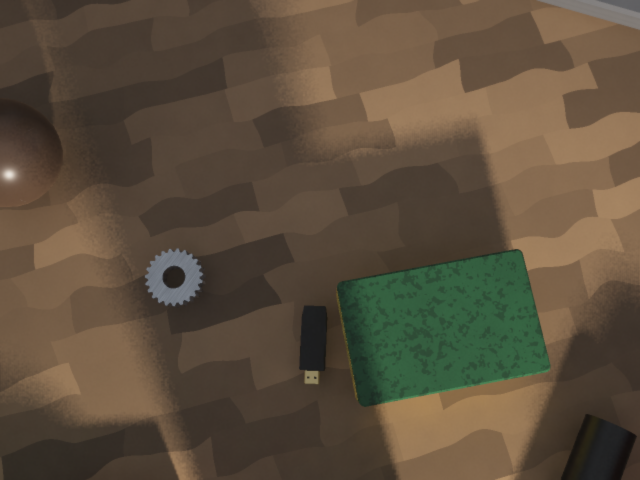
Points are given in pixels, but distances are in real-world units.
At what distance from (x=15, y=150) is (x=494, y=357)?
25.5cm

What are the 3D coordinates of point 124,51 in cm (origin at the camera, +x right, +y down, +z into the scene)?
(-11.5, -11.1, 37.2)

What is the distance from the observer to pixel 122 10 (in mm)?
377

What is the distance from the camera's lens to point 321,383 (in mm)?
337

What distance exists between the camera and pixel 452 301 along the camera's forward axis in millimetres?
310

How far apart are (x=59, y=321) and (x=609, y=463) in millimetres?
292

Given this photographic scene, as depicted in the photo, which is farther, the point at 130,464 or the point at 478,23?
the point at 478,23

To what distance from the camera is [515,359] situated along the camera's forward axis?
305 millimetres

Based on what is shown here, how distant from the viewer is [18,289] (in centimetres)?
34.7

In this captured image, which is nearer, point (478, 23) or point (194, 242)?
point (194, 242)

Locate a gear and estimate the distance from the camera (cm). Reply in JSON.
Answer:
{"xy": [165, 268], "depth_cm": 33.8}

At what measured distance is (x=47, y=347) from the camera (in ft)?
1.119

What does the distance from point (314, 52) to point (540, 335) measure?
0.203 meters

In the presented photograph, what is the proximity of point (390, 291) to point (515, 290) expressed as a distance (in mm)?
62

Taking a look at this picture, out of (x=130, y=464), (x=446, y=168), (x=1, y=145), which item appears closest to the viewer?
(x=1, y=145)

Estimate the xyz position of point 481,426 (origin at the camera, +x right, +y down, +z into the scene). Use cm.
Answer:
(8.5, 9.8, 33.2)

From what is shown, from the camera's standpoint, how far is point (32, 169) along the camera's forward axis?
31.6 cm

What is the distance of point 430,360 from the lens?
1.001 ft
